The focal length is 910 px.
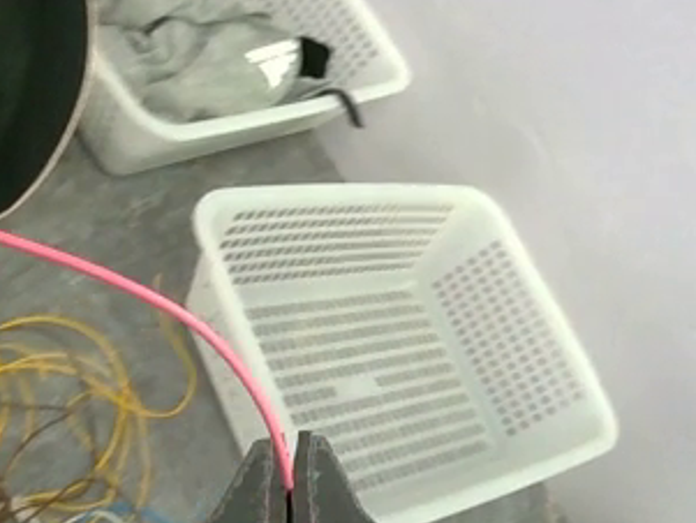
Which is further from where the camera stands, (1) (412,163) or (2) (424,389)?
(1) (412,163)

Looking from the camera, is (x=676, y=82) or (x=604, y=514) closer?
(x=676, y=82)

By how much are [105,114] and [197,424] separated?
23.6cm

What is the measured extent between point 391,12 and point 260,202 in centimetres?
32.9

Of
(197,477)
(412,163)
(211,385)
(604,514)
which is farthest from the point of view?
(412,163)

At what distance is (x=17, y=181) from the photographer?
0.574 m

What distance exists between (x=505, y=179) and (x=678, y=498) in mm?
330

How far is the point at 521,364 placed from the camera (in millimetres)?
823

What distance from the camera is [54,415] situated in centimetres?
58.3

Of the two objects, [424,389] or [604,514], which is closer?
[424,389]

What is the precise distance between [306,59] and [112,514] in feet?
1.591

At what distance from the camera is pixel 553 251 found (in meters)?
0.845

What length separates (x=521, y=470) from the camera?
67.0cm

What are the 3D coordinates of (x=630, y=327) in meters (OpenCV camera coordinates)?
(0.249, 0.060, 0.812)

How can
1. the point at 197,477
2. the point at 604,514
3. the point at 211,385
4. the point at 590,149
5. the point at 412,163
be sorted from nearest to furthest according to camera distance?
the point at 197,477
the point at 211,385
the point at 590,149
the point at 604,514
the point at 412,163

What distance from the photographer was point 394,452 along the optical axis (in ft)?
2.440

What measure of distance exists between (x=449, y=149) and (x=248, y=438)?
1.247 ft

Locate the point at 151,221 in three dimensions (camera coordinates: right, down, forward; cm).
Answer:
(-15.9, -3.2, 73.1)

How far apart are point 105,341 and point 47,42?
20.6 centimetres

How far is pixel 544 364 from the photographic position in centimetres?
81.0

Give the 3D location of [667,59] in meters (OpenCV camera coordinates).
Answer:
(0.254, -0.160, 0.751)

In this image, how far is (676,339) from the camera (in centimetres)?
78.6

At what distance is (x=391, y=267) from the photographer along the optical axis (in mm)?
849
